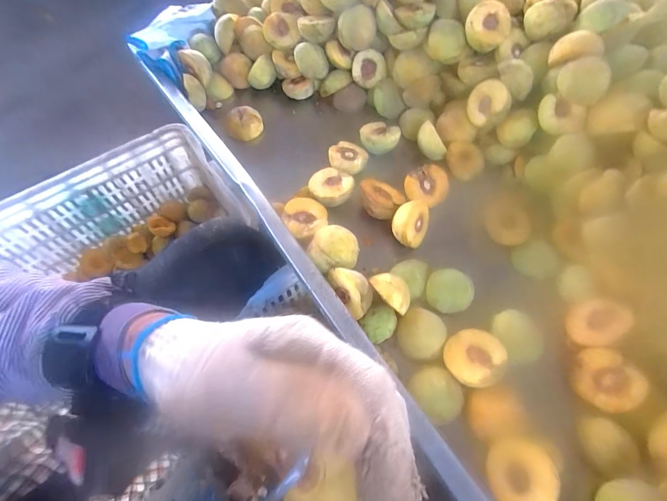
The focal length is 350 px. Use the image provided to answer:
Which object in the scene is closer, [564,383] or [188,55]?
[564,383]

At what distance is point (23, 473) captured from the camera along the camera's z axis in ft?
0.869

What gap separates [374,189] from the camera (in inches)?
19.46

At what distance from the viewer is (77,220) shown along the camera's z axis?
0.796 metres

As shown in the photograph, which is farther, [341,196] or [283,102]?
[283,102]

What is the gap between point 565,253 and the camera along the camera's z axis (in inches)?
18.22

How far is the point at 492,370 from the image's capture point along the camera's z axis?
1.185 ft

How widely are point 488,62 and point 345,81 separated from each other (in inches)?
8.91

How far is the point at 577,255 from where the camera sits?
452mm

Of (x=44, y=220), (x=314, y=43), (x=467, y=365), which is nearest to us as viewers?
(x=467, y=365)

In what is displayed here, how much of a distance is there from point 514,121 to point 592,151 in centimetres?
10.5

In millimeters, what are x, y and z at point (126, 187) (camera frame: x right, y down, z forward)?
(-470, -142, 798)

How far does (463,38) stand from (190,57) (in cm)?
43.7

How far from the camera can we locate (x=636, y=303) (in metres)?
0.389

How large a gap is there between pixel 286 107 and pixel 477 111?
12.76 inches

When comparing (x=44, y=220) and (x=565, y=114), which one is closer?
(x=565, y=114)

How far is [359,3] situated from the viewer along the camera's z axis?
545 mm

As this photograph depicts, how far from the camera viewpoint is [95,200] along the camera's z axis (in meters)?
0.784

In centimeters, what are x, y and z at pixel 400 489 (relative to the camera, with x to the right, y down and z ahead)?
(2.4, 8.3, 12.3)

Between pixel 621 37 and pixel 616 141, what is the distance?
13.8 centimetres

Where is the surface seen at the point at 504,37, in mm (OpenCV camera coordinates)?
(249, -309, 511)

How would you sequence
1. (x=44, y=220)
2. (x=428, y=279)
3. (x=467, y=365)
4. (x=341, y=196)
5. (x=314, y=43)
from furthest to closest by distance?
1. (x=44, y=220)
2. (x=314, y=43)
3. (x=341, y=196)
4. (x=428, y=279)
5. (x=467, y=365)

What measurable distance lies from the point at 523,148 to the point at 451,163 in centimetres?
10.0
